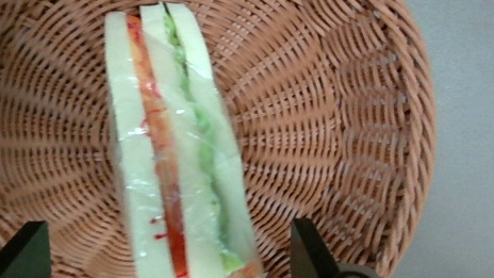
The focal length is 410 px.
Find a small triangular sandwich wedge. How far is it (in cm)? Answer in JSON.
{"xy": [175, 153], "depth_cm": 16.5}
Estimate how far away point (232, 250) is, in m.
0.157
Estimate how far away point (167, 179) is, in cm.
16.0
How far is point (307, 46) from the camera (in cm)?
24.6
